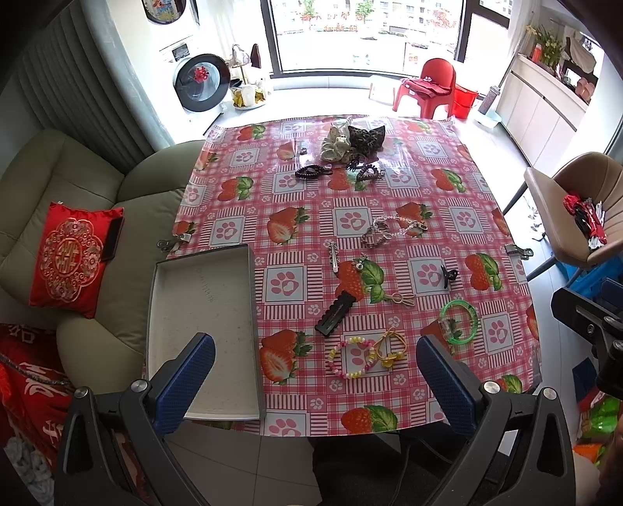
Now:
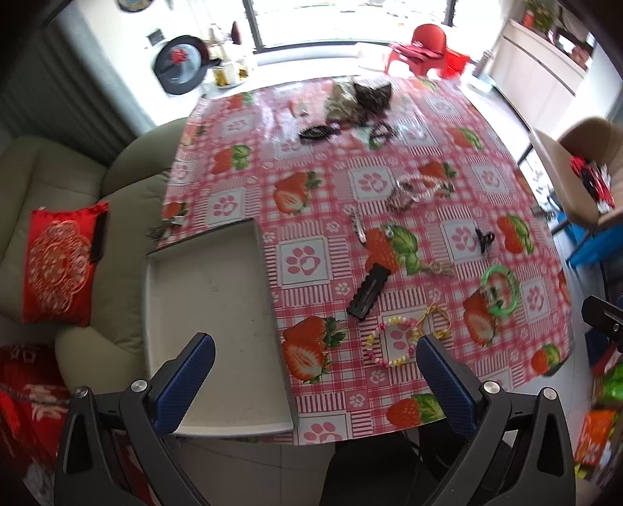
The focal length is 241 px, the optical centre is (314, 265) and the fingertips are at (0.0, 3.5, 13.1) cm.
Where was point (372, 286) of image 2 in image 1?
[338, 309]
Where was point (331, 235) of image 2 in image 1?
[310, 264]
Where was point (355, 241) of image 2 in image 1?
[329, 271]
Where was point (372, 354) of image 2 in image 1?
[332, 365]
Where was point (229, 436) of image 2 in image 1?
[206, 420]
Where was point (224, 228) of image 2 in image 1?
[224, 249]
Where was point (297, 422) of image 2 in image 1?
[264, 416]
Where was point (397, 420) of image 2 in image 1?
[350, 425]
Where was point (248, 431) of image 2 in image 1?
[221, 417]
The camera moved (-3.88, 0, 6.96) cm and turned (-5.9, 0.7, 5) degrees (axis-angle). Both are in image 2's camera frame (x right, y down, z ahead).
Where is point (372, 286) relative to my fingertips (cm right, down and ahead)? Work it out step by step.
In image 1: (338, 309)
Lens distortion: small
Without the rotation = (338, 309) rotated by (5.9, -0.7, -5) degrees = (337, 282)
Shift in x = 337 − 372 = -35 px
Pixels from centre = 337 − 314 = 23 px
Depth = (focal length × move right − pixels from centre × move ahead) / shift = (241 × (-3.88) − 23 × 6.96) / (-35) = (-935.08 − 160.08) / (-35) = -1095.16 / (-35) = 31.3 cm
Right of the camera = (x − centre x) × depth / focal length = (372 − 314) × 31.3 / 241 = 7.5 cm
Down from the camera = (y − centre y) × depth / focal length = (286 − 265) × 31.3 / 241 = 2.7 cm
From the fingertips = (right, down, depth) − fingertips = (7.5, 2.7, 31.3) − (0.0, 3.5, 13.1) = (7.5, -0.8, 18.2) cm
Would the fingertips close on that exact spot? no
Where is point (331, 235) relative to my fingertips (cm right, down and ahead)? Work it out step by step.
In image 1: (310, 264)
Lens distortion: small
Without the rotation = (310, 264) rotated by (5.9, -0.7, -5) degrees = (306, 240)
Shift in x = 306 − 331 = -25 px
Pixels from centre = 306 − 314 = -8 px
Depth = (focal length × move right − pixels from centre × move ahead) / shift = (241 × (-3.88) − (-8) × 6.96) / (-25) = (-935.08 − (-55.68)) / (-25) = -879.4 / (-25) = 35.2 cm
Right of the camera = (x − centre x) × depth / focal length = (331 − 314) × 35.2 / 241 = 2.5 cm
Down from the camera = (y − centre y) × depth / focal length = (235 − 265) × 35.2 / 241 = -4.4 cm
From the fingertips = (right, down, depth) − fingertips = (2.5, -4.4, 35.2) − (0.0, 3.5, 13.1) = (2.5, -7.9, 22.1) cm
Would the fingertips close on that exact spot? no
